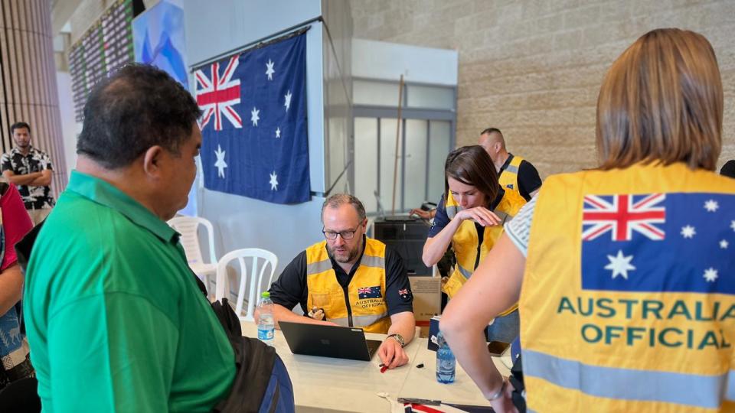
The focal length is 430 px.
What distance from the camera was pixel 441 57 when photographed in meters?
6.70

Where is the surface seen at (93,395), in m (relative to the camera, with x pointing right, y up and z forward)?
(-0.40, -0.28, 0.63)

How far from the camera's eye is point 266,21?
3.49m

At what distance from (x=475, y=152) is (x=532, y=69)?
4482mm

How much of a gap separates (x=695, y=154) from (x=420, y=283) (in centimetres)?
270

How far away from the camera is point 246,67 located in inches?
148

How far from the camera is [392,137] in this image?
22.4 feet

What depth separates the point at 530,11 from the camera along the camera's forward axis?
5.83m

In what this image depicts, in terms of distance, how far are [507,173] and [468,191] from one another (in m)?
1.55

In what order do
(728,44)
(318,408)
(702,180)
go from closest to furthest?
(702,180), (318,408), (728,44)

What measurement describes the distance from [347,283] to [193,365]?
1342 millimetres

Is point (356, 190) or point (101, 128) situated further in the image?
point (356, 190)

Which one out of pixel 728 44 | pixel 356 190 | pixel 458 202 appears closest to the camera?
pixel 458 202

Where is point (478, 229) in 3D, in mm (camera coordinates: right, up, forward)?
(558, -113, 2148)

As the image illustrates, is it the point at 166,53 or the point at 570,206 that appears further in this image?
the point at 166,53

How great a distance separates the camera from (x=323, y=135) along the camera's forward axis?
10.3 feet

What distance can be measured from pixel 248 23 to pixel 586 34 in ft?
13.5

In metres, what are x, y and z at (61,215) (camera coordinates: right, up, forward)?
(-0.49, -0.01, 0.69)

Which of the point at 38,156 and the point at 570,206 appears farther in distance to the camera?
the point at 38,156

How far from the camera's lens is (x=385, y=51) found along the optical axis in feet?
19.9

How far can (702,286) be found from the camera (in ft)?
2.15

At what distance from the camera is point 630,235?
2.20 feet

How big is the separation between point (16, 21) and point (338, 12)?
5.09 m
